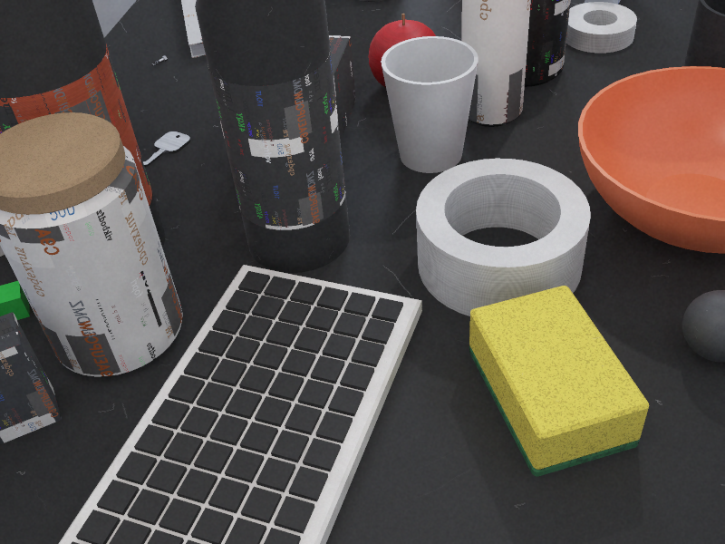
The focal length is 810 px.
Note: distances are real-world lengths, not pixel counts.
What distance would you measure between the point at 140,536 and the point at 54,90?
259 millimetres

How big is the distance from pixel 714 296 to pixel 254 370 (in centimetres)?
27.6

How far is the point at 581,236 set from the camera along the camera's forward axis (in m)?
0.510

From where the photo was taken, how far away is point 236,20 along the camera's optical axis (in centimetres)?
44.7

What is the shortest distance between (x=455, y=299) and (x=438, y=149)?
0.496ft

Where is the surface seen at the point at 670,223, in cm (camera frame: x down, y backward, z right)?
(-3.0, -50.7, 19.2)

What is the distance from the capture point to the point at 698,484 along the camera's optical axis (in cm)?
43.2

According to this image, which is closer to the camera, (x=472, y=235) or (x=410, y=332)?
(x=410, y=332)

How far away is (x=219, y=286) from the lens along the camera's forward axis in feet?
1.869

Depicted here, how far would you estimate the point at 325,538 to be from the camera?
1.371 feet

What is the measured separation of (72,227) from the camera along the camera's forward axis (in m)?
0.430

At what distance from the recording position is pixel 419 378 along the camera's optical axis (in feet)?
1.632

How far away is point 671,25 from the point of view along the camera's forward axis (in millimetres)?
795

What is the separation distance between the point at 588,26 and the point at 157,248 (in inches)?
19.17

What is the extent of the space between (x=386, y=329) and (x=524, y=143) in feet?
0.809

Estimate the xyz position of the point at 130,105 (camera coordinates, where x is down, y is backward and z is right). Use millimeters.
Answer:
(-156, -758, -217)

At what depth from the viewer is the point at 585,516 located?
0.423 metres

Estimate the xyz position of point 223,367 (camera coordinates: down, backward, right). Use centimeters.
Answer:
(5.8, -49.3, -8.5)

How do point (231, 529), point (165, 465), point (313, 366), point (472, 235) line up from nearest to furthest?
point (231, 529), point (165, 465), point (313, 366), point (472, 235)

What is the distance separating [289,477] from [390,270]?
0.185 meters

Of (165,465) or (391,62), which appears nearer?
(165,465)

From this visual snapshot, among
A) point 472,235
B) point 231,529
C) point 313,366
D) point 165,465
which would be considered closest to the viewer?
point 231,529

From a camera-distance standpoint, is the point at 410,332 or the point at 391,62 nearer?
the point at 410,332
